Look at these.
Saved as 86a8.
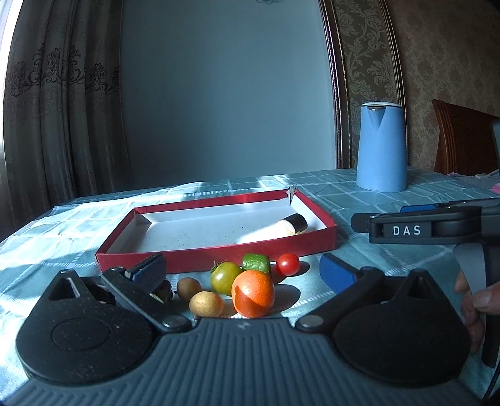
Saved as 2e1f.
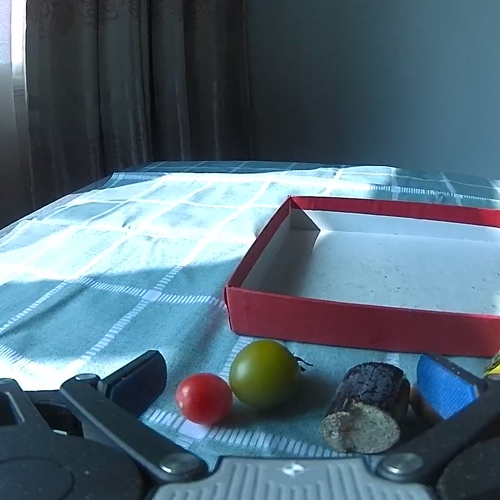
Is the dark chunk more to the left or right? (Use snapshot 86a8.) left
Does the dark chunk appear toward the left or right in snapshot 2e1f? right
